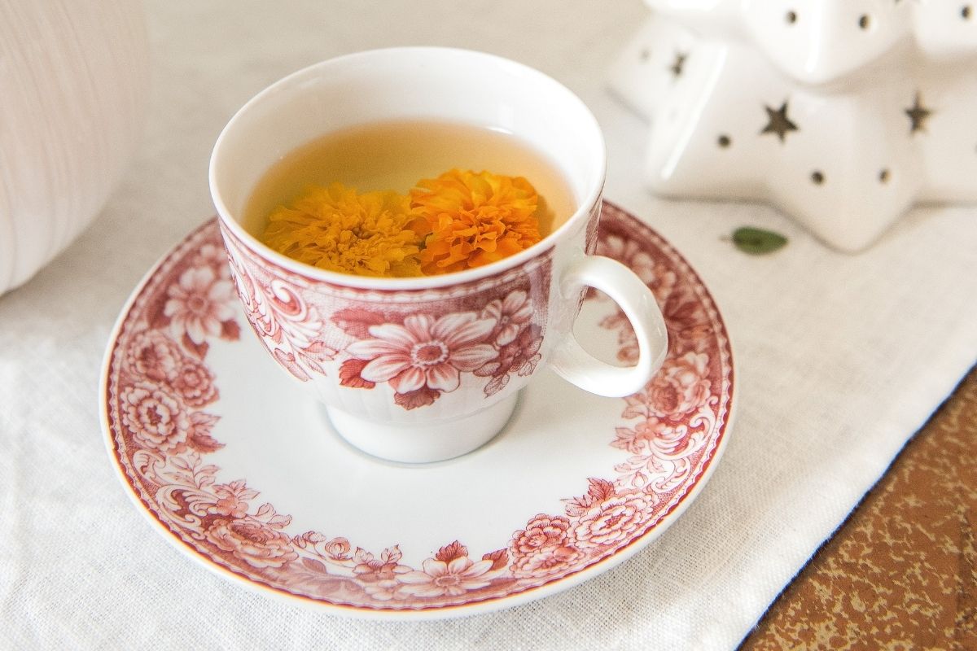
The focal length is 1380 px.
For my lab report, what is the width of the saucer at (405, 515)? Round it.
14 cm
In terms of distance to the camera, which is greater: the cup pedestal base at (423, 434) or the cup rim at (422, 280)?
The cup pedestal base
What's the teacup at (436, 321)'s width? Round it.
9 cm
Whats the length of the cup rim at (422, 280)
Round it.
8 cm
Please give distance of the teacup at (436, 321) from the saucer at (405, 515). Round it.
5 cm
